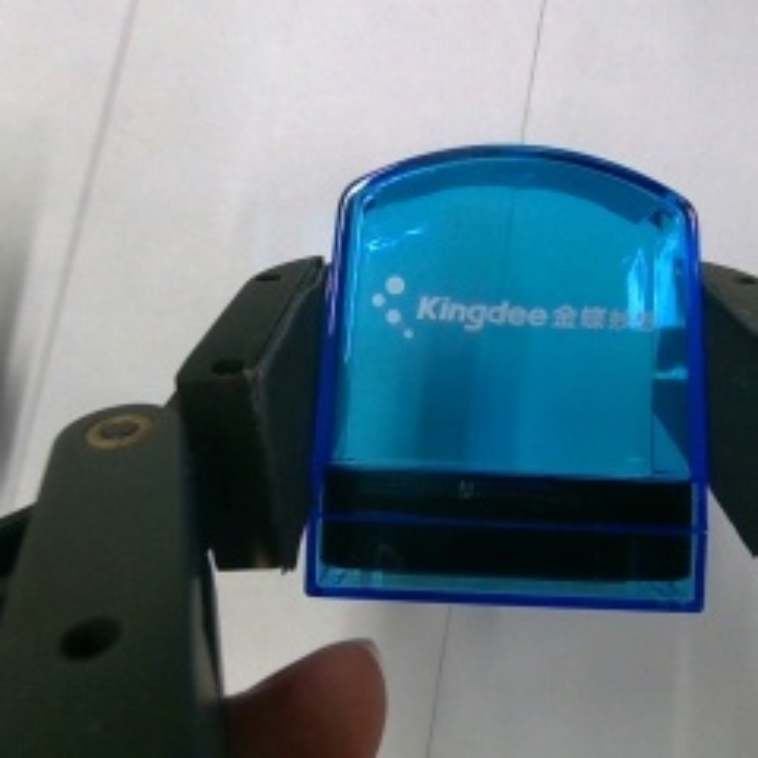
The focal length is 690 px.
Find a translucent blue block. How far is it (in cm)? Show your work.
Position in the image: (513, 437)
Edge pixels: (504, 600), (521, 145)
Size in the image = sqrt((521 - 504)^2 + (600 - 145)^2) = 455 px
True size ≈ 5.9 cm
Depth = focal length * true size / size in the image = 690 * 5.9 / 455 = 8.9 cm
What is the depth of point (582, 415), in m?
0.085
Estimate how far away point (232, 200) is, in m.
0.152
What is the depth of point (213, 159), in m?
0.153
